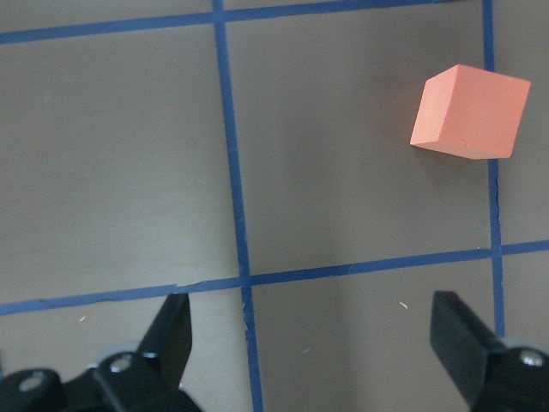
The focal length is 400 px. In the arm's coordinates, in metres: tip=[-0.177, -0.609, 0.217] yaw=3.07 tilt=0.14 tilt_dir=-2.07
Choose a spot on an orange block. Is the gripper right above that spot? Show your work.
Orange block: at (472, 106)
Going straight down, the gripper lands at: (286, 228)
Gap right in the image ≈ 0.144 m
Gap up in the image ≈ 0.101 m
Image right, in the arm's axes = (cos(yaw), sin(yaw)) = (cos(3.07), sin(3.07)) = (-0.997, 0.072)
Image up, in the arm's axes = (-sin(yaw), cos(yaw)) = (-0.072, -0.997)
Move = gap right · image right + gap up · image up = 0.144 · (-0.997, 0.072) + 0.101 · (-0.072, -0.997) = (-0.151, -0.090) m
New position = tip + move = (-0.177, -0.609) + (-0.151, -0.090) = (-0.328, -0.699) m
Length of the move = √((-0.151)² + (-0.090)²) = 0.176 m
Lined up (within 0.02 m)? 0.176 ≥ 0.02, so no
